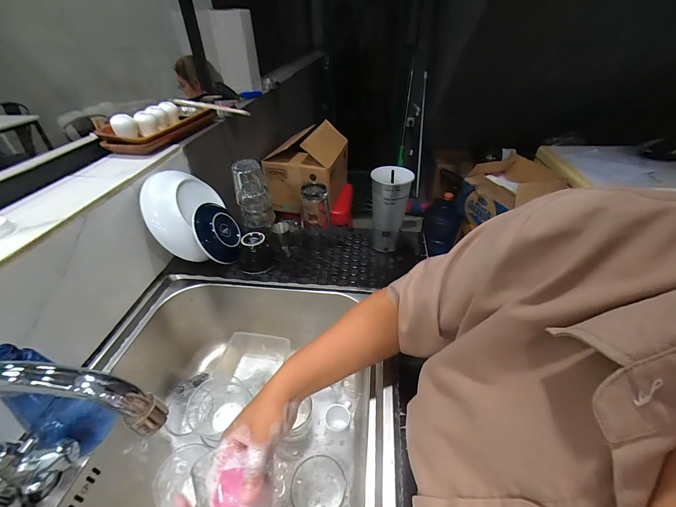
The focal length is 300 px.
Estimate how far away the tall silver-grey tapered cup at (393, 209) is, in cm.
66.7
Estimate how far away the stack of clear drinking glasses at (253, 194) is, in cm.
68.2
